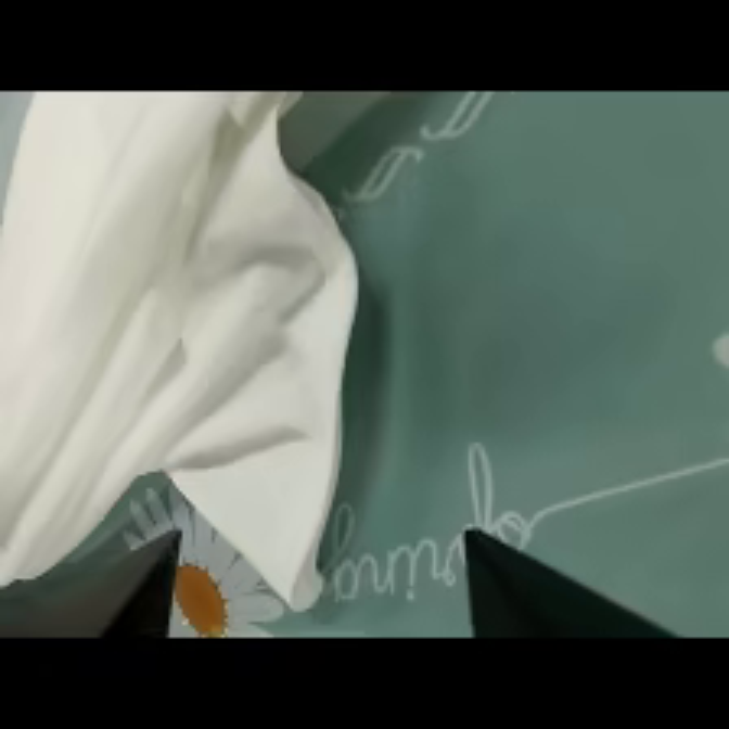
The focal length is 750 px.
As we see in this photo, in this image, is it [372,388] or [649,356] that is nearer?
[649,356]

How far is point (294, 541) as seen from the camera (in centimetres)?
27.1

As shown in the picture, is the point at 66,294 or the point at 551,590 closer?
the point at 551,590

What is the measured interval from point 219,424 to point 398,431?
0.079m

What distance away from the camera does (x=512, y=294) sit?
0.214 metres

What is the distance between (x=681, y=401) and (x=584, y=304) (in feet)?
0.115

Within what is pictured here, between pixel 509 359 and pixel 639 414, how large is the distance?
3.9 centimetres

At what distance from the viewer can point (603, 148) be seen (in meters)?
0.188

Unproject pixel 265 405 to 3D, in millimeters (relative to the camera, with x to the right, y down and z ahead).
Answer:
(-19, 0, 281)

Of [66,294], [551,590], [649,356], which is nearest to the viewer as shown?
[551,590]

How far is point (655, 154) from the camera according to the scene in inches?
7.10

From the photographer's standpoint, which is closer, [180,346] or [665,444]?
[665,444]

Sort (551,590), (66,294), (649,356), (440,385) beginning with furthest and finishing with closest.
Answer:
(66,294) > (440,385) > (649,356) > (551,590)

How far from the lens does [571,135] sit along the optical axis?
0.631 ft

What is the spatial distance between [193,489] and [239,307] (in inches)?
3.43

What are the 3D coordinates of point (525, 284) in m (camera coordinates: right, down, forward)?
(0.059, -0.034, 0.210)

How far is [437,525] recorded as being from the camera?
0.252 meters

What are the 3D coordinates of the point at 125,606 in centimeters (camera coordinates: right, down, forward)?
(-3.9, 4.1, 15.2)

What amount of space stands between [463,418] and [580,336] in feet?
0.153

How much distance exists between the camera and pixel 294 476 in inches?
10.80

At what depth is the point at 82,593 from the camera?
149mm

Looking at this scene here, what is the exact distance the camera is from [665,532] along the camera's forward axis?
7.86 inches

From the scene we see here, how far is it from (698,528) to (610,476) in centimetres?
2.5
